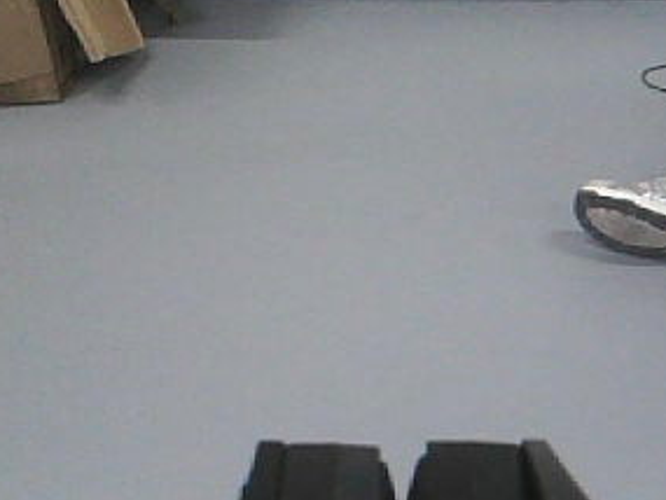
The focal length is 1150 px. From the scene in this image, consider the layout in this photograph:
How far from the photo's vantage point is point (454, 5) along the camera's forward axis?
270.3 centimetres

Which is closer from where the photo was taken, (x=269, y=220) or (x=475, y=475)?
(x=475, y=475)

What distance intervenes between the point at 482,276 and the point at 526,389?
266 mm

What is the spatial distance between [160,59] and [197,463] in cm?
122.9

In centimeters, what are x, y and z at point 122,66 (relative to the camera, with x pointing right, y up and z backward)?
(-43.5, 38.3, -242.5)

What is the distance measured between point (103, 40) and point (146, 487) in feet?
3.674

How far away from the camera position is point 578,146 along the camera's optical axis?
6.942ft

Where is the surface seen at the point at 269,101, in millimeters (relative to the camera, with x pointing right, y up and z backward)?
(-124, 294, -2281)

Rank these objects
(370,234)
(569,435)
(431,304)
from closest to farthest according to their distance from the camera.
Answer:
(569,435)
(431,304)
(370,234)

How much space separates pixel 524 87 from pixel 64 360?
115.0 centimetres

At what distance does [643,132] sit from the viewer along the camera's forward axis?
2.159m

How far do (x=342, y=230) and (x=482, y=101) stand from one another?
55.6 centimetres

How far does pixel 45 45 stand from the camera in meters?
2.210

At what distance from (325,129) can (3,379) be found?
0.837 metres

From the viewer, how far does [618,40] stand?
2513mm

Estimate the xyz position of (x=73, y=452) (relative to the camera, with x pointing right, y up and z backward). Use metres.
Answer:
(-0.316, -0.247, -1.449)

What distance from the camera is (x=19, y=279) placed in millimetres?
1766

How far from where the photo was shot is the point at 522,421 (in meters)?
1.475

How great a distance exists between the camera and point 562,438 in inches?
56.71

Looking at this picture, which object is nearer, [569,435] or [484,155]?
[569,435]

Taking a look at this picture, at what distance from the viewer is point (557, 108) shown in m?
2.245

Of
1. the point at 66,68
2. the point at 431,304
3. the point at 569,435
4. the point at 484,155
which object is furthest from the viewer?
the point at 66,68

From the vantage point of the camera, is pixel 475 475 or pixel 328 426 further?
pixel 328 426
